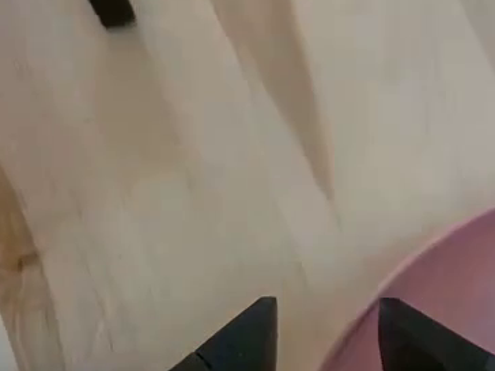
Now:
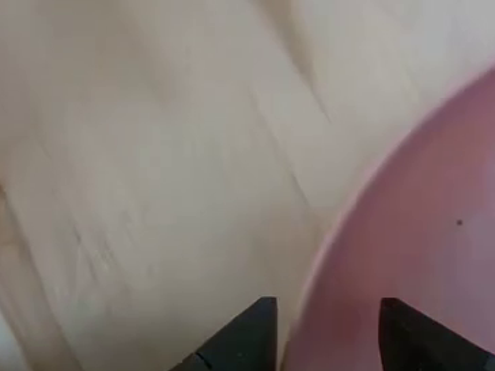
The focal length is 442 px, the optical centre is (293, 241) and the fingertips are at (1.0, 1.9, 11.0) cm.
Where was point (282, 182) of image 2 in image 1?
[293, 280]
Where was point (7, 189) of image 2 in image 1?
[44, 256]
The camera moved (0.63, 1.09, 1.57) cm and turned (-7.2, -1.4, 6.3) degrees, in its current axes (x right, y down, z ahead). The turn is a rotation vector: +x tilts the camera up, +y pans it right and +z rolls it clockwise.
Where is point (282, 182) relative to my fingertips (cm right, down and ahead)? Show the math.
In image 1: (293, 280)
Lens distortion: small
Corrected for the turn = (293, 280) rotated by (7.2, 1.4, -6.3) degrees = (305, 224)
Disparity in y = 224 - 182 = 42 px
Pixels from centre = 224 - 241 = -17 px
Depth = (focal length × move down - pixels from centre × move ahead) / disparity = (442 × 1.09 - (-17) × 1.57) / 42 = (481.78 - (-26.69)) / 42 = 508.47 / 42 = 12.1 cm
Right of the camera = (x - centre x) × depth / focal length = (282 - 293) × 12.1 / 442 = -0.3 cm
Down from the camera = (y - centre y) × depth / focal length = (182 - 241) × 12.1 / 442 = -1.6 cm
Offset = (right, down, depth) - fingertips = (-0.3, -1.6, 12.1) - (1.0, 1.9, 11.0) = (-1.3, -3.5, 1.1) cm
Between the fingers? no
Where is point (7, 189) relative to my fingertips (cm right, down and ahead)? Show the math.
In image 1: (44, 256)
Lens distortion: small
Corrected for the turn = (44, 256) rotated by (7.2, 1.4, -6.3) degrees = (58, 227)
Disparity in x = 58 - 7 = 51 px
Pixels from centre = 58 - 293 = -235 px
Depth = (focal length × move right - pixels from centre × move ahead) / disparity = (442 × 0.63 - (-235) × 1.57) / 51 = (278.46 - (-368.95)) / 51 = 647.41 / 51 = 12.7 cm
Right of the camera = (x - centre x) × depth / focal length = (7 - 293) × 12.7 / 442 = -8.2 cm
Down from the camera = (y - centre y) × depth / focal length = (189 - 241) × 12.7 / 442 = -1.5 cm
Offset = (right, down, depth) - fingertips = (-8.2, -1.5, 12.7) - (1.0, 1.9, 11.0) = (-9.2, -3.4, 1.7) cm
Between the fingers? no
